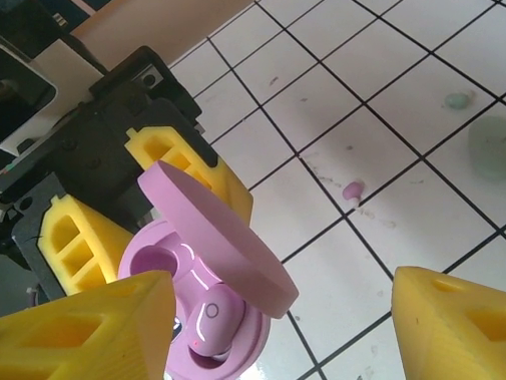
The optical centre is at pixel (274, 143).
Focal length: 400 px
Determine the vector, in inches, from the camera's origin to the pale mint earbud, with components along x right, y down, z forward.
(7.6, -1.8, 16.4)
